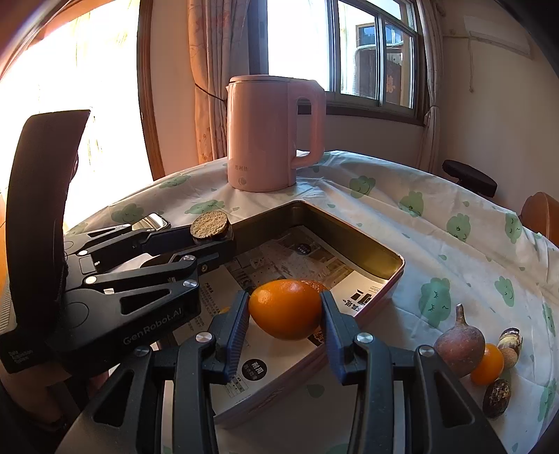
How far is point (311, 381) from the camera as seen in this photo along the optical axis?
0.13 metres

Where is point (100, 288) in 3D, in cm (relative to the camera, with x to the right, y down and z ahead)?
(-9.0, 2.4, 7.6)

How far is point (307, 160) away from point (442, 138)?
2.35 meters

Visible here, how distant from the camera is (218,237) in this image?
153 millimetres

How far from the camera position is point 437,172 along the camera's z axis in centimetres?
178.5

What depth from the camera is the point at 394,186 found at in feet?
1.08

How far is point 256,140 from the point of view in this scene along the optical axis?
1.108ft

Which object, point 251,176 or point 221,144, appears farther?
point 221,144

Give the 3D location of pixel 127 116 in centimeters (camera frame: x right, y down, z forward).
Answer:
(-72.6, -58.4, 68.3)

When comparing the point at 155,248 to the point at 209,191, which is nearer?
the point at 155,248

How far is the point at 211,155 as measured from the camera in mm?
883

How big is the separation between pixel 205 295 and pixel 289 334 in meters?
0.13

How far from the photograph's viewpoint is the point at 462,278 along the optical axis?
0.650ft

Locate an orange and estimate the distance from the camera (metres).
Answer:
(285,309), 0.097 metres

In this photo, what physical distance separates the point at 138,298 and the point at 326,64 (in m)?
1.57

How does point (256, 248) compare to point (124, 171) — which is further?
point (124, 171)

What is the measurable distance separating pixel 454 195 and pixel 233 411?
0.41 m

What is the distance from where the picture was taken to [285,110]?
313mm
